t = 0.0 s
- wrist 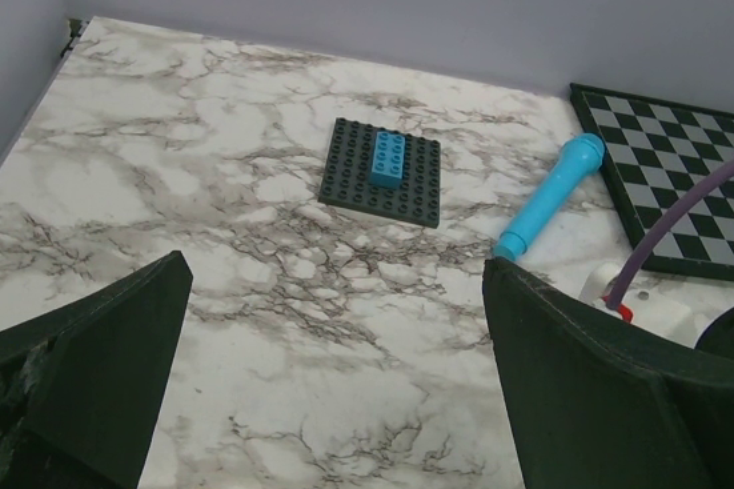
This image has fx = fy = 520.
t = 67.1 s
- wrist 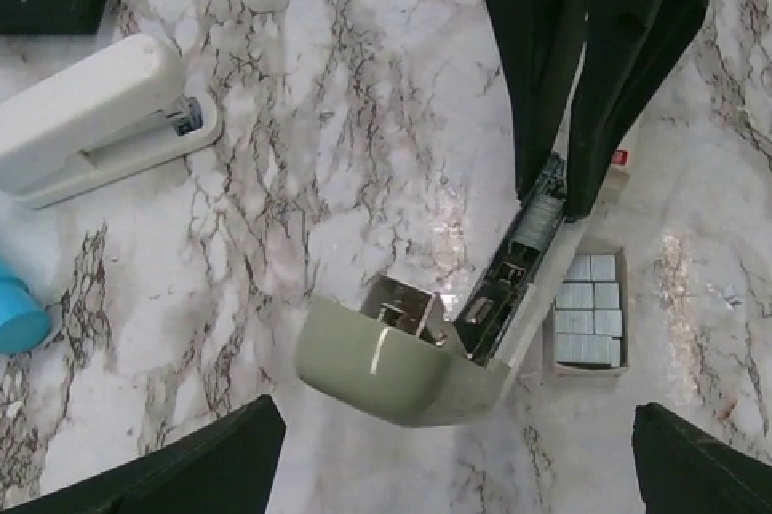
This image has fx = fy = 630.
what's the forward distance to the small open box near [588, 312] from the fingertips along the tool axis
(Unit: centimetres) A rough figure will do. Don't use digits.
Ten centimetres
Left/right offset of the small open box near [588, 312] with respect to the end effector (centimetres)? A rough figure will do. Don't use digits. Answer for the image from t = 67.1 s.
Five centimetres right
